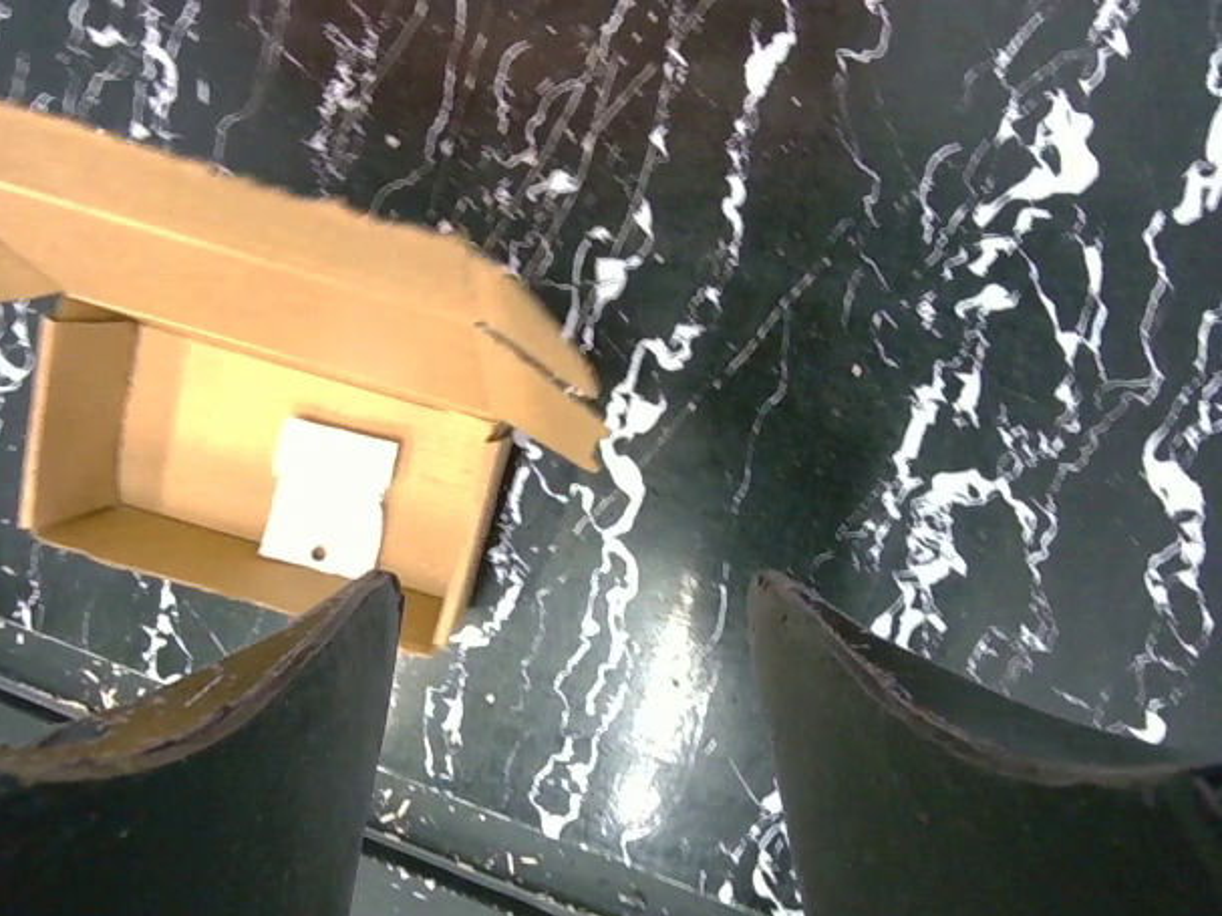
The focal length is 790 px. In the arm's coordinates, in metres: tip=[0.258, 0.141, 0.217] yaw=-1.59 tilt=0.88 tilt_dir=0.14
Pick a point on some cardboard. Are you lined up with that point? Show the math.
Cardboard: pixel (230, 307)
Where the gripper would land, going straight down: (675, 533)
Error right in the picture ≈ -0.129 m
Error up in the picture ≈ 0.080 m
Picture right, in the arm's axes = (cos(yaw), sin(yaw)) = (cos(-1.59), sin(-1.59)) = (-0.019, -1.000)
Picture up, in the arm's axes = (-sin(yaw), cos(yaw)) = (1.000, -0.019)
Move = error right × picture right + error up × picture up = -0.129 × (-0.019, -1.000) + 0.080 × (1.000, -0.019) = (0.082, 0.127) m
New position = tip + move = (0.258, 0.141) + (0.082, 0.127) = (0.340, 0.268) m
Length of the move = √(0.082² + 0.127²) = 0.151 m
Lined up (within 0.02 m)? 0.151 ≥ 0.02, so no
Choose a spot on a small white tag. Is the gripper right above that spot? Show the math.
Small white tag: pixel (325, 524)
Where the gripper would land, going straight down: (675, 533)
Error right in the picture ≈ -0.158 m
Error up in the picture ≈ 0.006 m
Picture right, in the arm's axes = (cos(yaw), sin(yaw)) = (cos(-1.59), sin(-1.59)) = (-0.019, -1.000)
Picture up, in the arm's axes = (-sin(yaw), cos(yaw)) = (1.000, -0.019)
Move = error right × picture right + error up × picture up = -0.158 × (-0.019, -1.000) + 0.006 × (1.000, -0.019) = (0.009, 0.158) m
New position = tip + move = (0.258, 0.141) + (0.009, 0.158) = (0.267, 0.299) m
Length of the move = √(0.009² + 0.158²) = 0.158 m
Lined up (within 0.02 m)? 0.158 ≥ 0.02, so no
